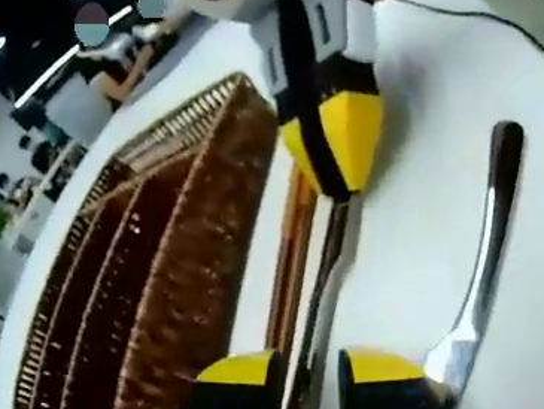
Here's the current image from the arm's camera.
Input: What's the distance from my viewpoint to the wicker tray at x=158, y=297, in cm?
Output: Somewhere near 14.1 cm.
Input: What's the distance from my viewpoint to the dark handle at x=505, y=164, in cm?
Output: Somewhere near 12.1 cm.
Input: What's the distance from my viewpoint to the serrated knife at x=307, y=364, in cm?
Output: Somewhere near 12.5 cm.
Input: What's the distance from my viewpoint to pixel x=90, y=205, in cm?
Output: Somewhere near 33.7 cm.
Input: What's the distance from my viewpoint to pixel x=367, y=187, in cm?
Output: Somewhere near 16.8 cm.
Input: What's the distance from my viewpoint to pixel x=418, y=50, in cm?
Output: Somewhere near 22.1 cm.
